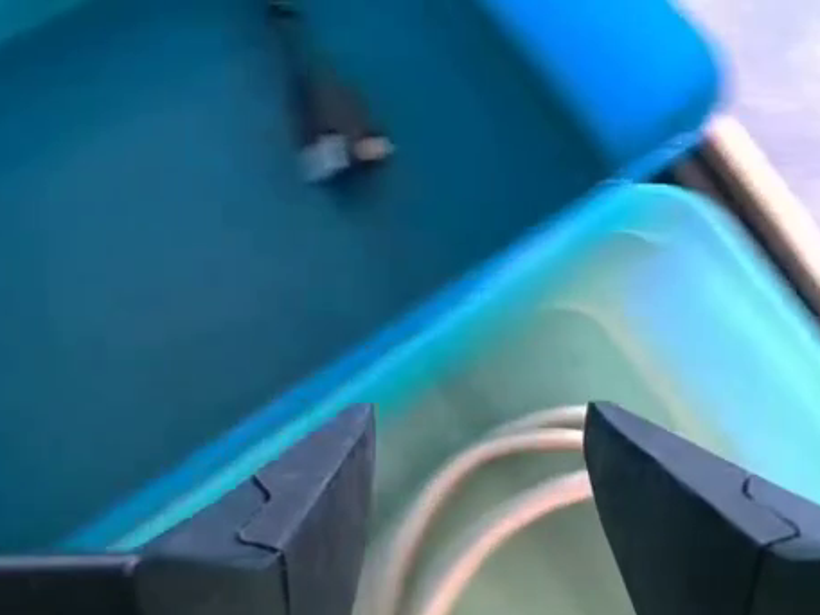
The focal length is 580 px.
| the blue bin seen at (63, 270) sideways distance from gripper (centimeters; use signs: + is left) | 13 |
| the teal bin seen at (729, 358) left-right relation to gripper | right |
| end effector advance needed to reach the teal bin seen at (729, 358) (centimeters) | 4 |
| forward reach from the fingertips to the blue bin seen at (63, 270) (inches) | 3 |
